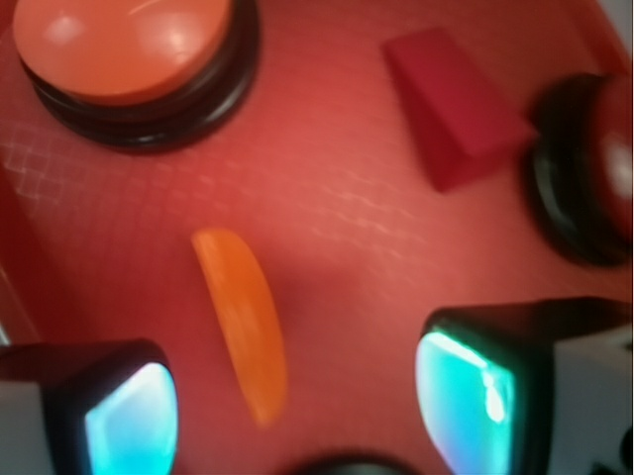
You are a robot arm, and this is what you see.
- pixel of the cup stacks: Not in view.
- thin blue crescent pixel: Not in the image.
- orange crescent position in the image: column 243, row 323
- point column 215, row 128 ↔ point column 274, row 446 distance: 0.125 m.
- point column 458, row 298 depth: 0.133 m.
